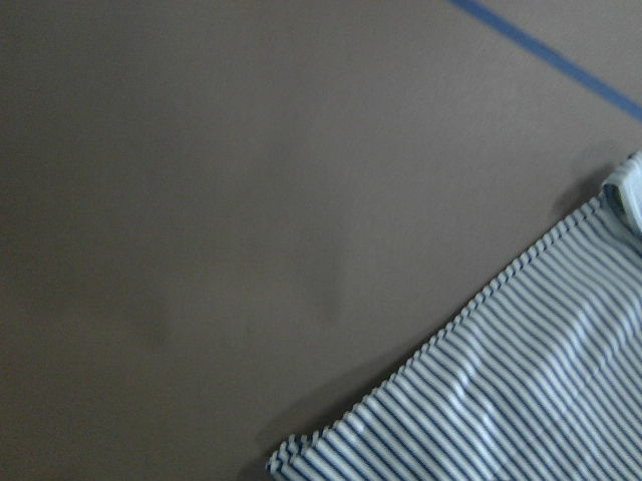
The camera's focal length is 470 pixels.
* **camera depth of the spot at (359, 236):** 25.2 centimetres.
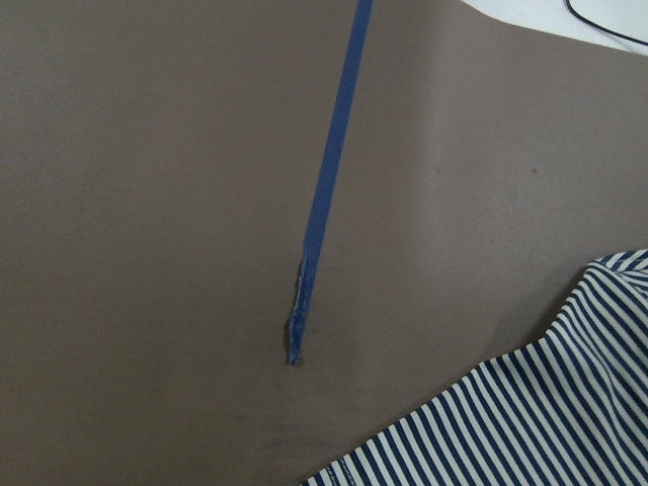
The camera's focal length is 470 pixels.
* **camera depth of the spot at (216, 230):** 25.1 centimetres.
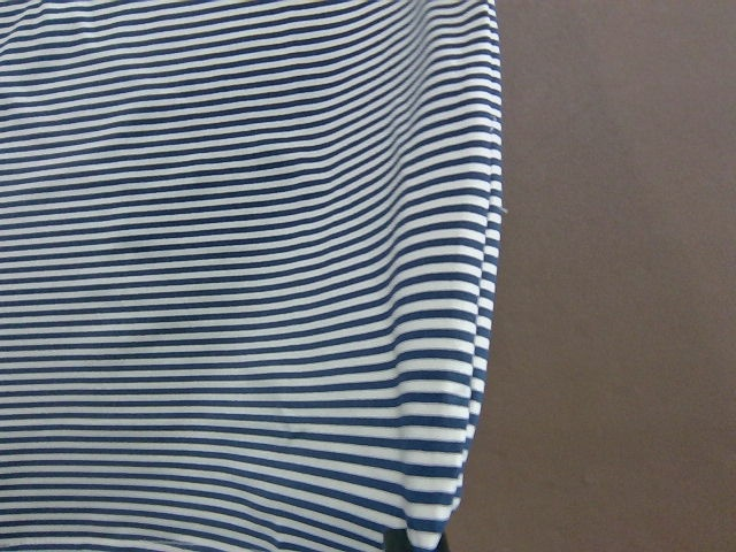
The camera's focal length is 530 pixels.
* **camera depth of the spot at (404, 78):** 22.1 centimetres.
